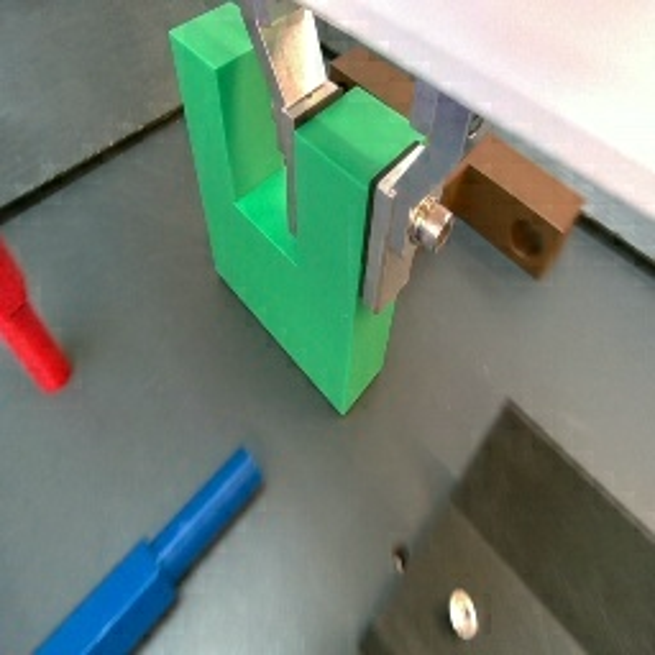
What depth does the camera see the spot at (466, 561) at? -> around 0.158 m
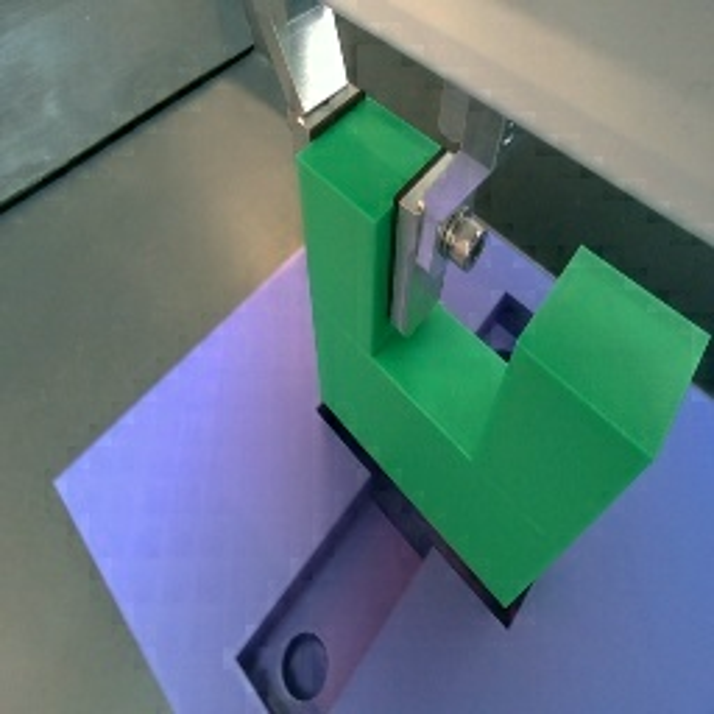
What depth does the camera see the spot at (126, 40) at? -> around 0.375 m
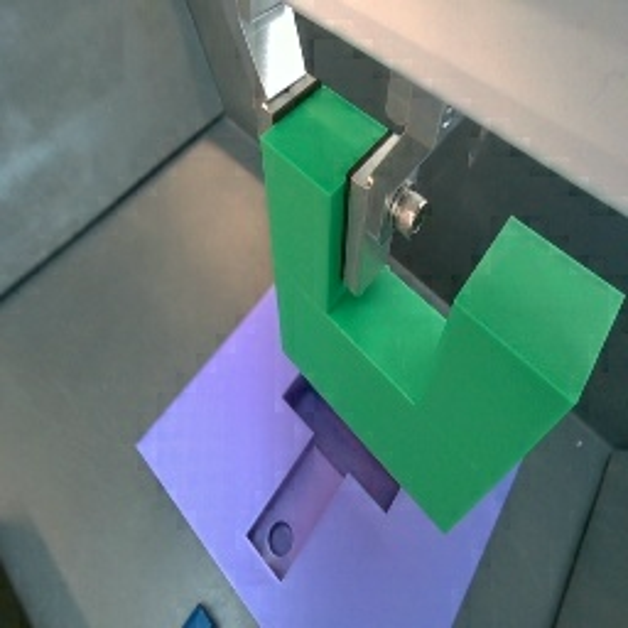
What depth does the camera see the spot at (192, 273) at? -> around 0.424 m
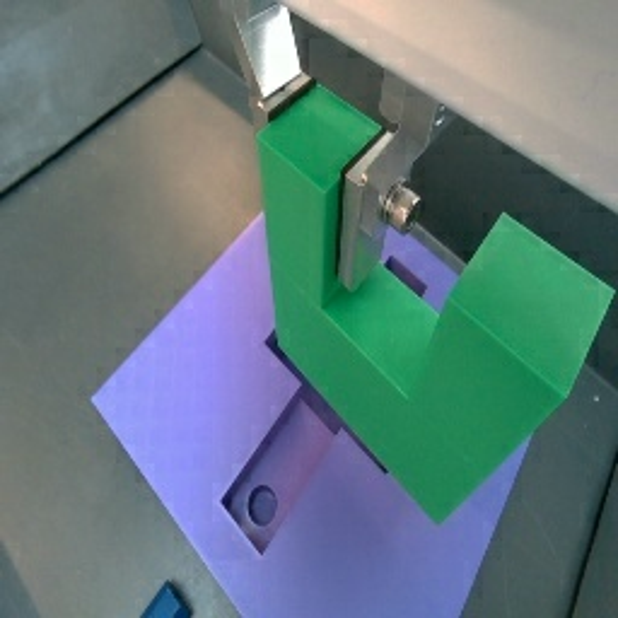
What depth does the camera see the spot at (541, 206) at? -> around 0.282 m
